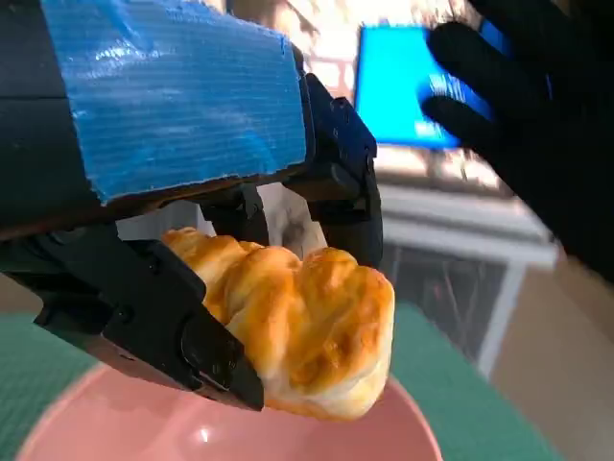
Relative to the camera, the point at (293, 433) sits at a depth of 28 cm.
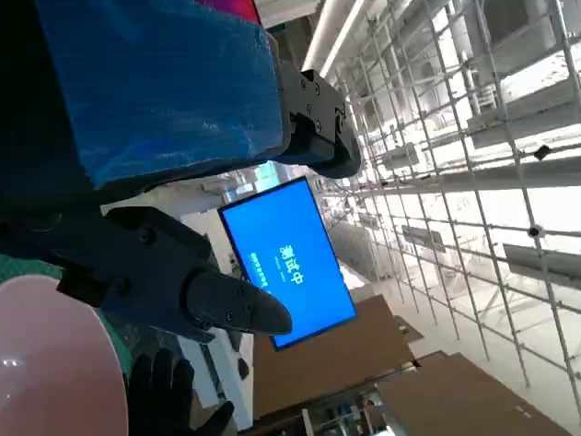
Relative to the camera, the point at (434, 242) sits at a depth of 465 cm.
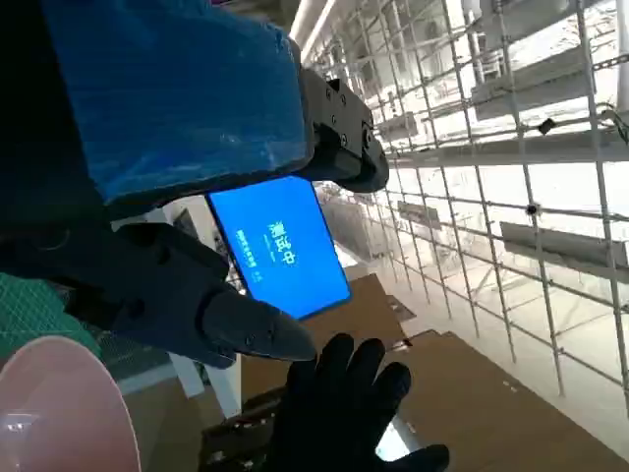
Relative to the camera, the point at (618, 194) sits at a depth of 240 cm.
